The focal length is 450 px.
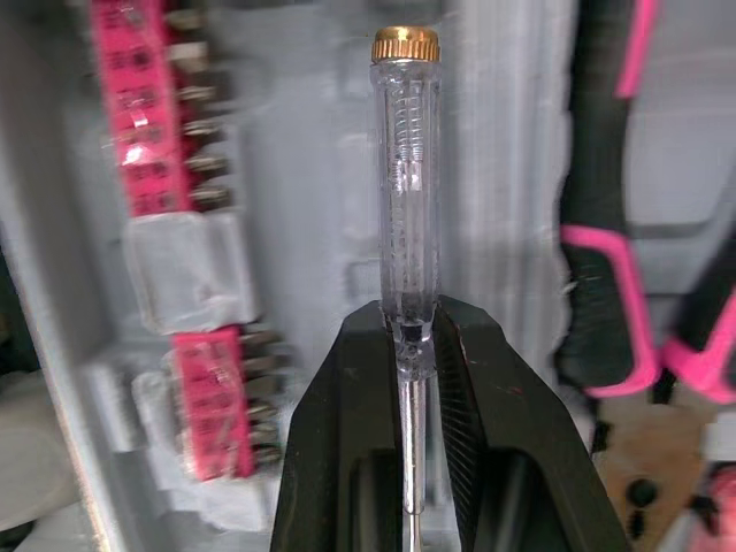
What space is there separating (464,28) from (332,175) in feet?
0.137

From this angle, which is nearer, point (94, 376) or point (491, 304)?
point (491, 304)

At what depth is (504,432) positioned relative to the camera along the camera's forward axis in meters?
0.060

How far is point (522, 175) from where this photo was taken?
0.315 ft

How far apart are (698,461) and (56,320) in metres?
0.174

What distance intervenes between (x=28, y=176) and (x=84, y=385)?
0.059m

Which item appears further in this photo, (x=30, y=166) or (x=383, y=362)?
(x=30, y=166)

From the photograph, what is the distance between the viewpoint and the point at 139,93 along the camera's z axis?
0.325ft

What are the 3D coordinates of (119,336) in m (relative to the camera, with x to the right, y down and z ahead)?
(-0.073, 0.016, 0.130)

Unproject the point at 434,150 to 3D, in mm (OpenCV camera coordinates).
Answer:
(13, -27, 93)

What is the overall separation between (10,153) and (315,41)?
77 millimetres

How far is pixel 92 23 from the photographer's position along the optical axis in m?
0.104

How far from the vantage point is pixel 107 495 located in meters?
0.141

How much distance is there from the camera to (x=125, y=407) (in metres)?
0.134

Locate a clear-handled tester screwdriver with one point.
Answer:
(406,174)

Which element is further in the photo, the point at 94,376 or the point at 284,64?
the point at 94,376

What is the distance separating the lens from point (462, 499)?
7.1 centimetres

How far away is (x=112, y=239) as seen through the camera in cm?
12.2
